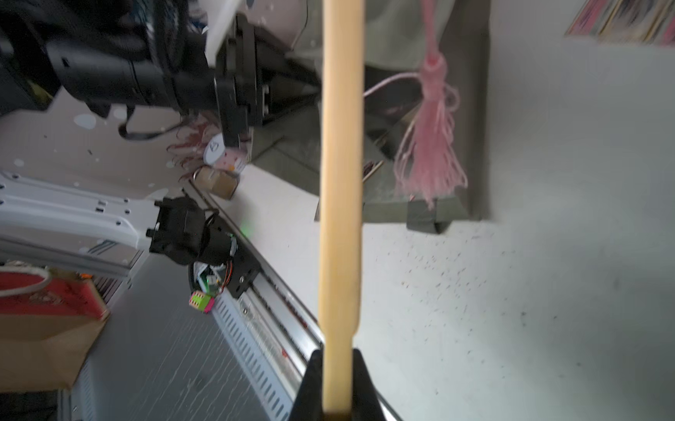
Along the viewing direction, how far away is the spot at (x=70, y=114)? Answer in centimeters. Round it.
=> Depth: 53 centimeters.
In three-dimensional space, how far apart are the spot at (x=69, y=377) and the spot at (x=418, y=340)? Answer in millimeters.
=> About 846 millimeters, straight-line.
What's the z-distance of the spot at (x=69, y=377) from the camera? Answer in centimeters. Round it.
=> The spot at (x=69, y=377) sits about 62 centimeters away.
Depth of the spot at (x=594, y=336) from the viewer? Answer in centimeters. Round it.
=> It's about 23 centimeters away.
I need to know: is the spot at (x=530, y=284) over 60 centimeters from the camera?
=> No.
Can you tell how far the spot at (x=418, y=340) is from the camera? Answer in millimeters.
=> About 302 millimeters.
